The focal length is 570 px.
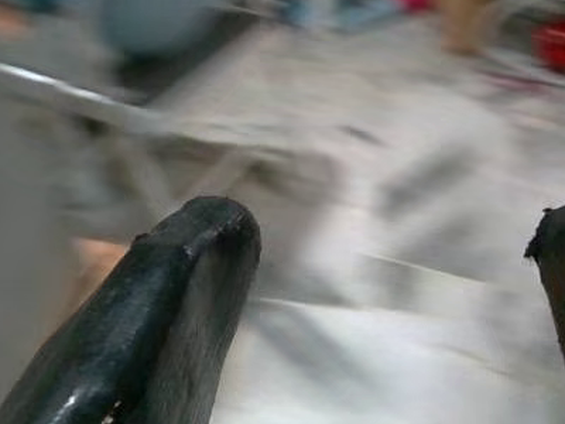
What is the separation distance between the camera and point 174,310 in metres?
0.068

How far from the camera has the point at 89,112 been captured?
2.995 ft

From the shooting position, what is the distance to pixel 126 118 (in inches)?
34.53

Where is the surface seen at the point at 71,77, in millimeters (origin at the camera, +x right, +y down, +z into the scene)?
(-313, -203, 888)

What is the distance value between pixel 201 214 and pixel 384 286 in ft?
3.388

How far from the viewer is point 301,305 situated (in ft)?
3.529

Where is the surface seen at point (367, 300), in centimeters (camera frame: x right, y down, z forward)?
(16.2, 16.6, 107.0)

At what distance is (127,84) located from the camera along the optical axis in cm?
90.2

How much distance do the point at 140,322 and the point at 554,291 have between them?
6.9 centimetres

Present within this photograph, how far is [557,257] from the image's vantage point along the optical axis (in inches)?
3.61

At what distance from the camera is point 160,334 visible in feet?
0.214

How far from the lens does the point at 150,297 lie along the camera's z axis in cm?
6.8

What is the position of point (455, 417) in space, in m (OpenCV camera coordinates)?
(0.274, 0.325, 0.886)

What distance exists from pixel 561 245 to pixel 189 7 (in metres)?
0.939

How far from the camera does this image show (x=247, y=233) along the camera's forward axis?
102 millimetres
